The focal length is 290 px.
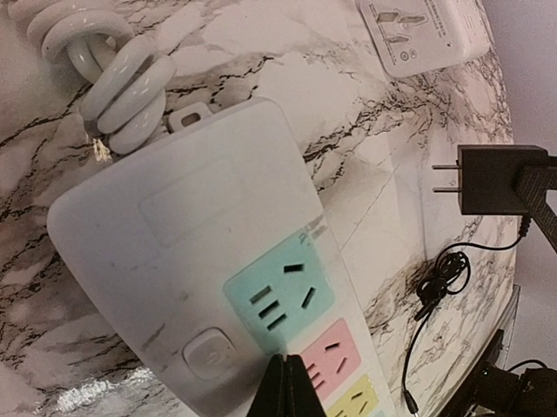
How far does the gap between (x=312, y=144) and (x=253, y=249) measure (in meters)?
0.067

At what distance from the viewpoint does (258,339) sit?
89 mm

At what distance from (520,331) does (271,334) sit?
0.642 meters

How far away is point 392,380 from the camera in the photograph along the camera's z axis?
0.193 m

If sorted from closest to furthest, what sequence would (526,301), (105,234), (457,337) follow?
1. (105,234)
2. (457,337)
3. (526,301)

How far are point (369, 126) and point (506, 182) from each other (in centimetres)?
8.0

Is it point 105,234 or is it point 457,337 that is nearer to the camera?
point 105,234

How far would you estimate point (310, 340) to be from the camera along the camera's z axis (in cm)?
10.2

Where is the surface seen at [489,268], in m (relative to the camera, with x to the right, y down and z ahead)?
(0.251, 0.067, 0.295)

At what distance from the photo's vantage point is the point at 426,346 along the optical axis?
0.216 metres

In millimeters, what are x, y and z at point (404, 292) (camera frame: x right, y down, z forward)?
(82, 53, 185)

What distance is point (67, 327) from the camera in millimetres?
81

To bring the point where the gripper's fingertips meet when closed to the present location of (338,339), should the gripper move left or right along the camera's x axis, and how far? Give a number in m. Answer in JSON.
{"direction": "right", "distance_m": 0.021}

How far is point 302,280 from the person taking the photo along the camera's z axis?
9.7cm

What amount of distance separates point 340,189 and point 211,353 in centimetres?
9.8

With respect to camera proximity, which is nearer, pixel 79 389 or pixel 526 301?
pixel 79 389

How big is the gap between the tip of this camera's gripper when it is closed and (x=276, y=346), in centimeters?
0.9

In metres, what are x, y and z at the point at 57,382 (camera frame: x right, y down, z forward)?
(-0.088, 0.065, 0.077)

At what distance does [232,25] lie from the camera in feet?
0.350

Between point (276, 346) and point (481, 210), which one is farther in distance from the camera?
point (481, 210)

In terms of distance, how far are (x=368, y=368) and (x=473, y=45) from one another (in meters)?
0.174

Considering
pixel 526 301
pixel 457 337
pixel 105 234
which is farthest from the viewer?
pixel 526 301

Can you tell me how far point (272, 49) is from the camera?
0.118 m

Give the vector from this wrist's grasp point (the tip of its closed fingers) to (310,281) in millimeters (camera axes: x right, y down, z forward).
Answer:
(8, -30, 6)

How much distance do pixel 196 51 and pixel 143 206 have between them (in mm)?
70

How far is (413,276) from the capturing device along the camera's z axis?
19.0cm

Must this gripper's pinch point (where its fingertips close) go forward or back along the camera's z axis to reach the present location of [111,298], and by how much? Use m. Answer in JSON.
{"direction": "back", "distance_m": 0.028}
